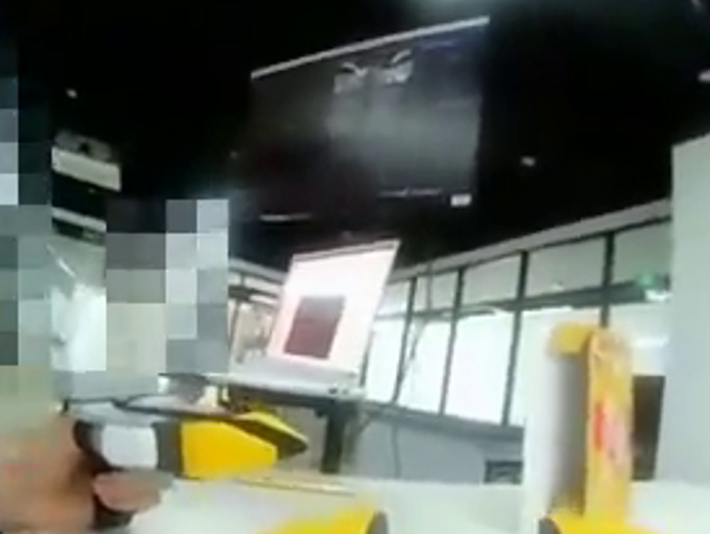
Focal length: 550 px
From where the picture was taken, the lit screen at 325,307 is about 3.2 ft away.
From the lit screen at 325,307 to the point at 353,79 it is 1.4 ft.
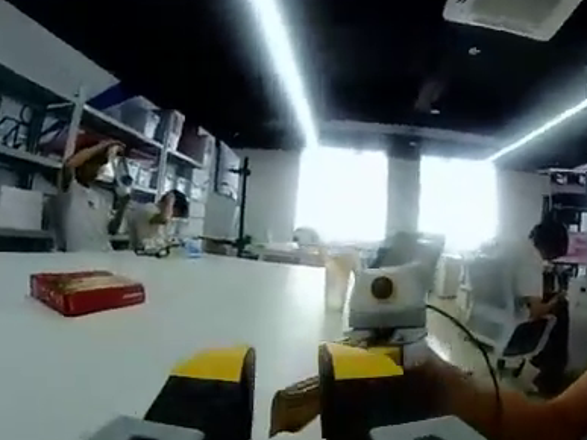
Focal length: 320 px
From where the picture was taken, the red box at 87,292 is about 1.8 ft away.
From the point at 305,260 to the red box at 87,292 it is 8.8 ft.
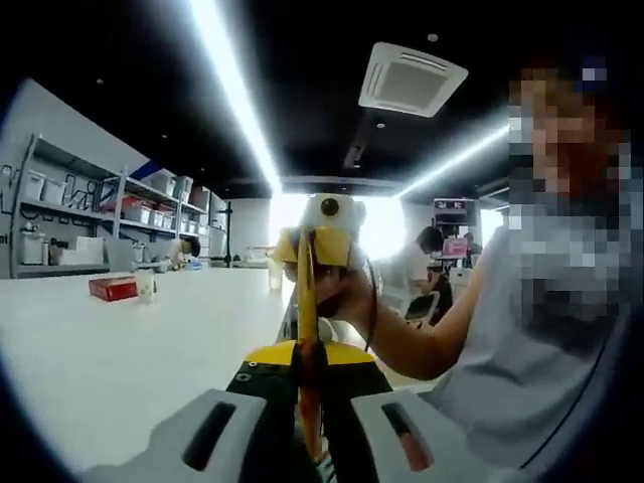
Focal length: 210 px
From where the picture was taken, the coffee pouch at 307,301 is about 0.4 ft away.
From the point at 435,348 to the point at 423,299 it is 4.8 ft.
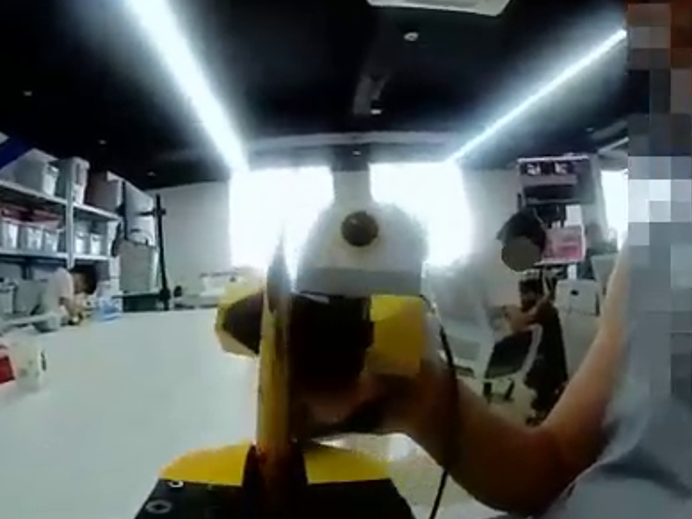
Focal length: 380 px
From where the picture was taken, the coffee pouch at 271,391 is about 0.3 ft away.
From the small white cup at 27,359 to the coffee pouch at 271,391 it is 2.0 ft.
